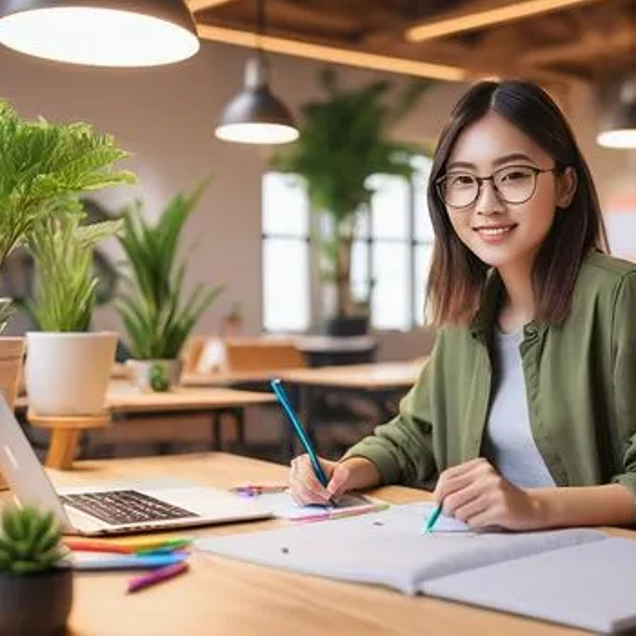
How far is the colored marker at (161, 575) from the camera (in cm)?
119.3
